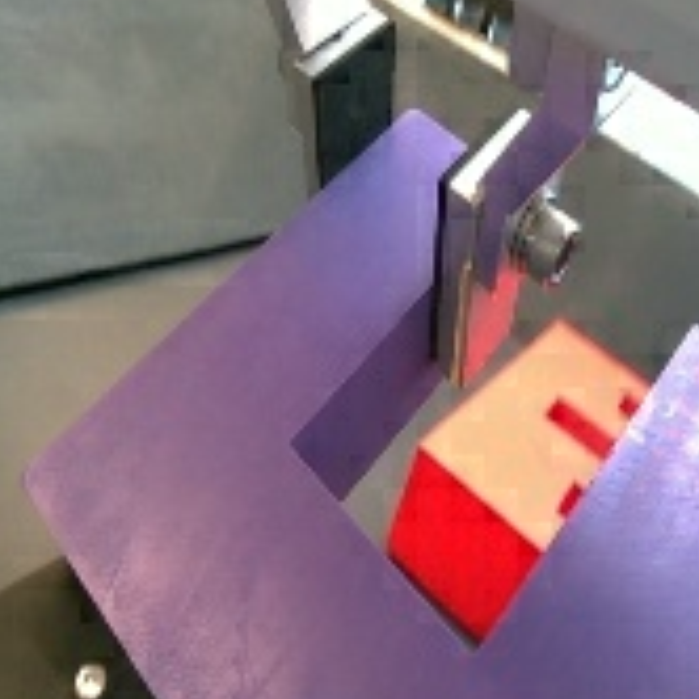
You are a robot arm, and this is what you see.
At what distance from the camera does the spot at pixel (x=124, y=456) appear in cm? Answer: 10.7 cm
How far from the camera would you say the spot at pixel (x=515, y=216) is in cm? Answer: 10.9 cm
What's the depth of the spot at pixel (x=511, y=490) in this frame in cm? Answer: 30.7 cm
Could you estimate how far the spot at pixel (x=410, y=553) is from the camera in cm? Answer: 32.1 cm
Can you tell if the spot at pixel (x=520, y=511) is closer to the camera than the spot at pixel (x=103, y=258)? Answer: yep
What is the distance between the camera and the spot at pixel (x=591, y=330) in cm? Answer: 55.3 cm
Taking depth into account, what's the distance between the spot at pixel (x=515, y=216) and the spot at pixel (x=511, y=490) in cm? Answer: 21.5 cm
